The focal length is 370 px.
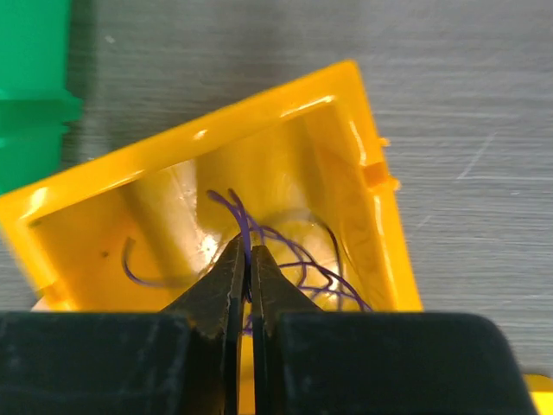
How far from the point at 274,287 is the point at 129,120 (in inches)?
4.94

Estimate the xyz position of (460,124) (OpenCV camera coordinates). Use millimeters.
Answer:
(94, -42, 195)

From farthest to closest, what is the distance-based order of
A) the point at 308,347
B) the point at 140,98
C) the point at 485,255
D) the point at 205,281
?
the point at 485,255
the point at 140,98
the point at 205,281
the point at 308,347

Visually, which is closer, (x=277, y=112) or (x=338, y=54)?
(x=277, y=112)

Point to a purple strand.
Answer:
(228,207)

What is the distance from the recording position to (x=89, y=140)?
17.8 cm

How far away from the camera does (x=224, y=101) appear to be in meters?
0.18

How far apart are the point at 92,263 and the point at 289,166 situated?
0.328ft

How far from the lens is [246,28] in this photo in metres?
0.17

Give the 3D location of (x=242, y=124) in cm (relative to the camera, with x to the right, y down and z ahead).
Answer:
(-1.0, -2.4, 10.9)

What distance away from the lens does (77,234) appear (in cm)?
13.4

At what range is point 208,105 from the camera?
179mm

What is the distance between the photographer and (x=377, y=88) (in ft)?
0.61

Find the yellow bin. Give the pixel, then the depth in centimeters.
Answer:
(301, 112), 11.0 centimeters

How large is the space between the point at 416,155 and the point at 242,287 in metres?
0.14

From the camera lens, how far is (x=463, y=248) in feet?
0.71

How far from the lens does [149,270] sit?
0.19m

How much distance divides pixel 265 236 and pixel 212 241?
0.03m

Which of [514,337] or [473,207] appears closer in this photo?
[473,207]
